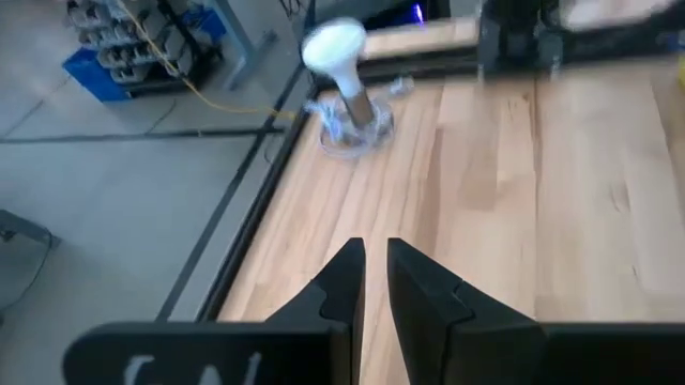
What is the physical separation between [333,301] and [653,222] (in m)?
0.445

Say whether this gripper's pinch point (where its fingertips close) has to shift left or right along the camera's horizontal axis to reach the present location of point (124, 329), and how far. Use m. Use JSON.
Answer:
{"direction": "left", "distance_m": 0.032}

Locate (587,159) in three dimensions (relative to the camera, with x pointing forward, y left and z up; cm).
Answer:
(43.2, -30.4, 4.5)

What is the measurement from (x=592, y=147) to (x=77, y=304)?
7.687ft

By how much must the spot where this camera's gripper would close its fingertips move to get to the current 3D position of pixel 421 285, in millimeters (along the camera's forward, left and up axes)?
(-36, -6, 0)

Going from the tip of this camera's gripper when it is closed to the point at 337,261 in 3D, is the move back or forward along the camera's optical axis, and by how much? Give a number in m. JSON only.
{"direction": "back", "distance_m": 0.022}

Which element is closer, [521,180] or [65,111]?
[521,180]

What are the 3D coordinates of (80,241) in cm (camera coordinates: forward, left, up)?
(217.3, 167.5, -28.9)

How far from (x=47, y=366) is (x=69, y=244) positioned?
816 mm

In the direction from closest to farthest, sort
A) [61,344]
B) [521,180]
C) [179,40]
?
1. [521,180]
2. [61,344]
3. [179,40]

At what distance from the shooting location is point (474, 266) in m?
0.400

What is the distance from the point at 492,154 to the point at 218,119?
92.95 inches

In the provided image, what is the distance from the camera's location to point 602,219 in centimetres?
38.4

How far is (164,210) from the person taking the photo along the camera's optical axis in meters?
2.092

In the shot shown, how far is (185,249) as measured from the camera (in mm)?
1825

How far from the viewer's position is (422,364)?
0.243 ft

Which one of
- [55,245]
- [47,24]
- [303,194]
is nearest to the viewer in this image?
[303,194]

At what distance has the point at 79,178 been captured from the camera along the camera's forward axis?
2661 mm

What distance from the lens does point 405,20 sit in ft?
3.791

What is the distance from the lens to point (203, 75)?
2.936m

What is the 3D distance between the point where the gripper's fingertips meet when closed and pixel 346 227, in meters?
0.385

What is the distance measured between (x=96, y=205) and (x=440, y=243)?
2650 mm

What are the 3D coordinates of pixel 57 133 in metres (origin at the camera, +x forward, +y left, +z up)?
(3.302, 2.773, 0.602)

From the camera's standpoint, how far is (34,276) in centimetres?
211.7

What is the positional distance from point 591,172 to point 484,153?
0.129 m

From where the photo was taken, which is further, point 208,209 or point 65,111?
point 65,111
